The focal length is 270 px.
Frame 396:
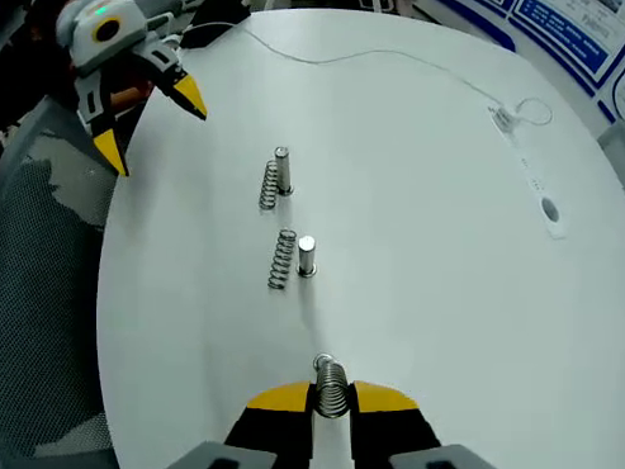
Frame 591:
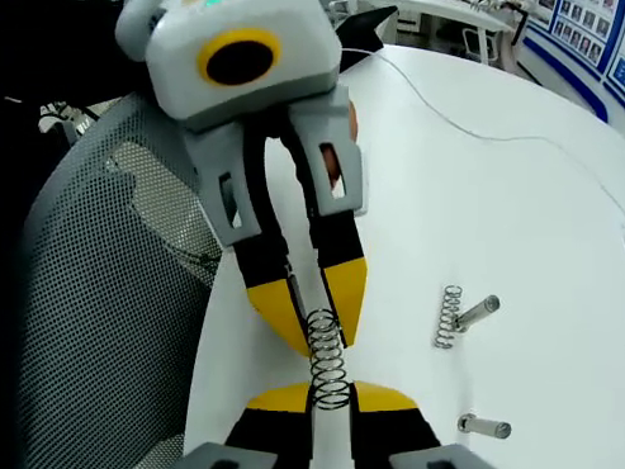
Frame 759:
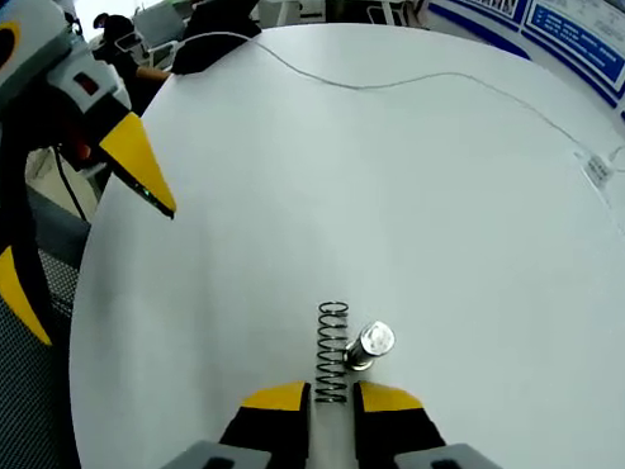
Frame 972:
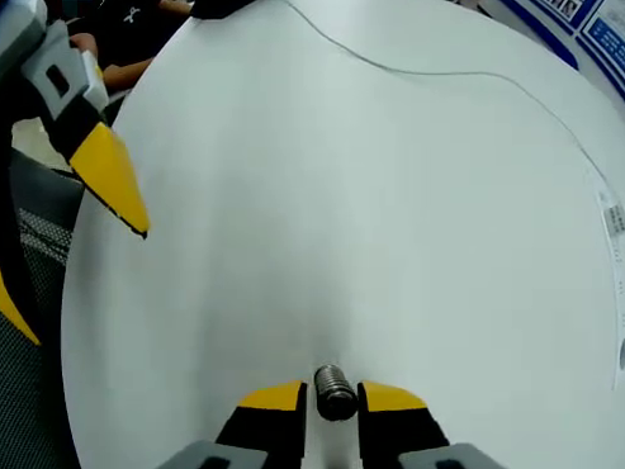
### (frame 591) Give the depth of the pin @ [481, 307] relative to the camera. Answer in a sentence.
The depth of the pin @ [481, 307] is 14.9 centimetres.

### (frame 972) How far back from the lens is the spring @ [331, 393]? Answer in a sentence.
The distance from the camera to the spring @ [331, 393] is 9.0 centimetres.

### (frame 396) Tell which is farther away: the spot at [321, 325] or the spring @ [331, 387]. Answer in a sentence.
Of the spot at [321, 325] and the spring @ [331, 387], the camera is farther from the spot at [321, 325].

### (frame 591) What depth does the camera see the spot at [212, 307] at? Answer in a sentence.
Measured from the camera, the spot at [212, 307] is 22.2 centimetres away.

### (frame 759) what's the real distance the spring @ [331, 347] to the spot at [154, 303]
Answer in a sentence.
The distance of the spring @ [331, 347] from the spot at [154, 303] is about 11.7 centimetres.

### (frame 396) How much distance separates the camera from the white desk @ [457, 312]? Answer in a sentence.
As far as I can tell, the white desk @ [457, 312] is 21.9 centimetres from the camera.

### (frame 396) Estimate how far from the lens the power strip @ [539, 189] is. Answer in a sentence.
The scene depth at the power strip @ [539, 189] is 29.8 centimetres.

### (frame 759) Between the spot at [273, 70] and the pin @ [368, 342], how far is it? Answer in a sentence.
The pin @ [368, 342] and the spot at [273, 70] are 35.8 centimetres apart.

